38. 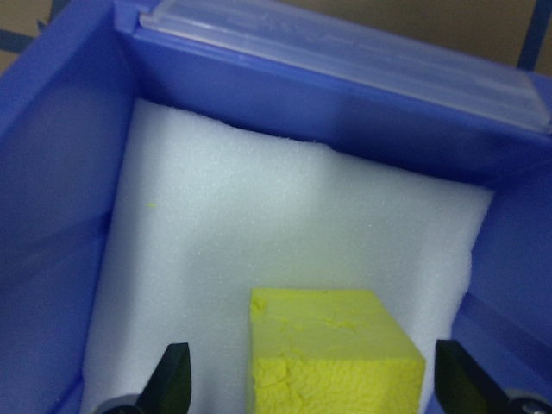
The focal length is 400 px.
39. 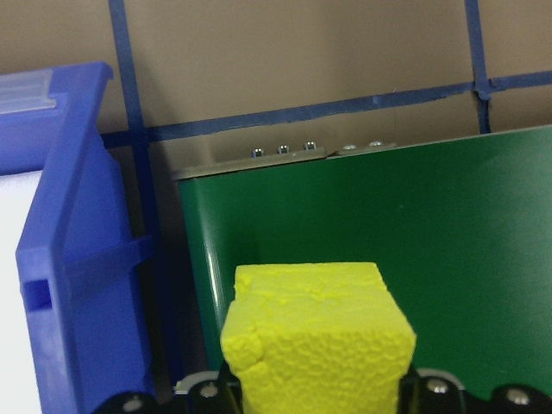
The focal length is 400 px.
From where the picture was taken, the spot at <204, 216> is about 203 mm away.
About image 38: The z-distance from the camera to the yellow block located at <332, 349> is 143 mm.
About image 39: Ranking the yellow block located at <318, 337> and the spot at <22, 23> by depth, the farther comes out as the spot at <22, 23>.
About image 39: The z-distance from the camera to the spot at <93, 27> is 260 mm.
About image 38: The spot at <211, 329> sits 198 mm from the camera.
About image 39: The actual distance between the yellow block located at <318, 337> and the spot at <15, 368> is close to 231 mm.
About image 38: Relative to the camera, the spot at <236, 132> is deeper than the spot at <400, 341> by 30 mm.
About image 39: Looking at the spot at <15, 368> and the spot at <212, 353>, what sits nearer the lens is the spot at <212, 353>.
